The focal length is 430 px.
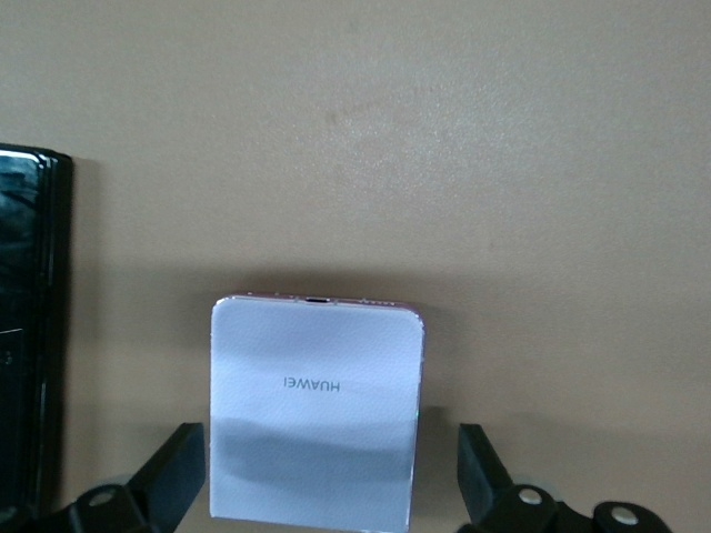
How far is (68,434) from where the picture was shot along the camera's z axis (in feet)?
0.55

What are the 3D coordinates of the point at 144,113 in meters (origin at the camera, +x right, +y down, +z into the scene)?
(-0.077, -0.056, 0.153)

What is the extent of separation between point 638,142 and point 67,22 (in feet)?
0.67

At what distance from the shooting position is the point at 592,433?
0.538ft

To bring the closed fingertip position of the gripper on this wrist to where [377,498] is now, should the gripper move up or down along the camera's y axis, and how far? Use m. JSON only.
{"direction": "down", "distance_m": 0.019}

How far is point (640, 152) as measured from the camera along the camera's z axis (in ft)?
0.50

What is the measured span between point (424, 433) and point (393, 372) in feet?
0.12

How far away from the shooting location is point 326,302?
14.6cm

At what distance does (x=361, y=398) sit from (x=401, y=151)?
88mm

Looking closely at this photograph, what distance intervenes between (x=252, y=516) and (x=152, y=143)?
0.14 metres

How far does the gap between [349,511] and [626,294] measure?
12.8 centimetres

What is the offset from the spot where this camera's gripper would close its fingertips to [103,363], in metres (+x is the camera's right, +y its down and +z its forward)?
(-0.088, -0.027, 0.001)

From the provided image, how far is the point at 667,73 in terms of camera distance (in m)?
0.15

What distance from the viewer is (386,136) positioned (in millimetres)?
153

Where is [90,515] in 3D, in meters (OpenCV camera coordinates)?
(-0.062, 0.056, 0.099)

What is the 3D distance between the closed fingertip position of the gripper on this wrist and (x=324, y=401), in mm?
22

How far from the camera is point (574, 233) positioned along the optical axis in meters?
0.15

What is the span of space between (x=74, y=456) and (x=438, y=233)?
16.8 cm

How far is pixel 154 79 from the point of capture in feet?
0.50

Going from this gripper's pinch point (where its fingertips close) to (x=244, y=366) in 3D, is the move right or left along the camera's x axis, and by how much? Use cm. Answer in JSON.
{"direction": "left", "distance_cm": 2.9}

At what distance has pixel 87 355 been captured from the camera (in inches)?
6.49

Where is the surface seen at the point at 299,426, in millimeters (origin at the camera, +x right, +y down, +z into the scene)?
(-21, 55, 151)
